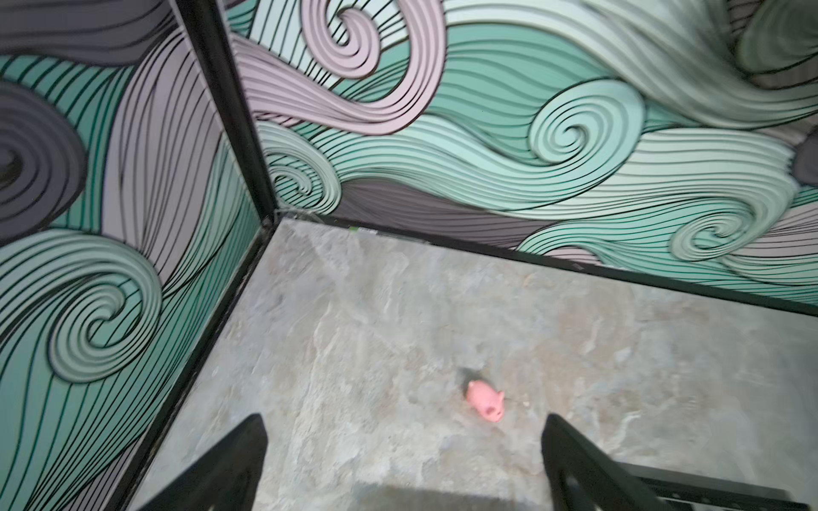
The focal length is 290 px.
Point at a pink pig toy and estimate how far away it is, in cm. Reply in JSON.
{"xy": [484, 398], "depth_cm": 32.6}
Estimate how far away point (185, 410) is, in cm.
31.2
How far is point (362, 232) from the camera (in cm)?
47.9
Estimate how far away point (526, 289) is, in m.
0.451
